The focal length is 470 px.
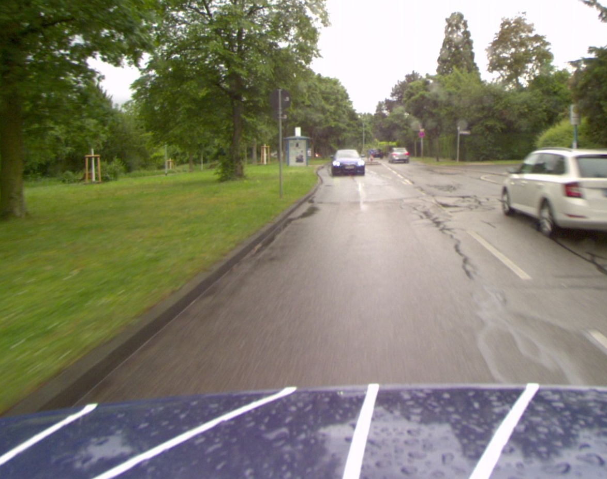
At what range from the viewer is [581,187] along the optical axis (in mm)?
6071

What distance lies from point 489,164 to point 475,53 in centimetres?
2496

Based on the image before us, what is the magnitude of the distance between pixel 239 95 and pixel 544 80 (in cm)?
2737

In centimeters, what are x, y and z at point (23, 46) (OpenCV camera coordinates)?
(-644, -456, 1145)

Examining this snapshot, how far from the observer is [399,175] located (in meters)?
25.1

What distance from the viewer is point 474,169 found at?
96.9ft

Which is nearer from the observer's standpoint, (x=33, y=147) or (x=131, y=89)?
(x=33, y=147)

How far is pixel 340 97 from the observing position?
59.9m

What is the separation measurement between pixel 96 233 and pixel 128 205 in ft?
18.8

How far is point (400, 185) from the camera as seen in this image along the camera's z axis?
61.7 feet

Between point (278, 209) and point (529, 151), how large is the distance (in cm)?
3086

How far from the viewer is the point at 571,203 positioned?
20.2 feet

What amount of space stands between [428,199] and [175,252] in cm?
849

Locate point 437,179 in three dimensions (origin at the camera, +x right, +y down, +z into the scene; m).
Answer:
(6.49, -2.83, 21.90)

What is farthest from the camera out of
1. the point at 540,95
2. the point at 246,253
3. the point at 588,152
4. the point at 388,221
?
the point at 540,95

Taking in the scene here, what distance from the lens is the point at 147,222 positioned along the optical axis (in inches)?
412

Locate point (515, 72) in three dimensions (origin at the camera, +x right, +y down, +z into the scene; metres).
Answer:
(17.60, -13.69, 35.28)

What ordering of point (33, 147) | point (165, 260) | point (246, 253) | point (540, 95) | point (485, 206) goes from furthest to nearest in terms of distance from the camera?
point (540, 95) > point (33, 147) > point (485, 206) > point (246, 253) > point (165, 260)

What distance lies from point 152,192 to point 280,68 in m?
7.65

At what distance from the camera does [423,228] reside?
30.5 ft

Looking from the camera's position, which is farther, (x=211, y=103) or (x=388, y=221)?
(x=211, y=103)

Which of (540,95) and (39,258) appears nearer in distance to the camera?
(39,258)

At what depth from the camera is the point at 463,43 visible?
50720 mm
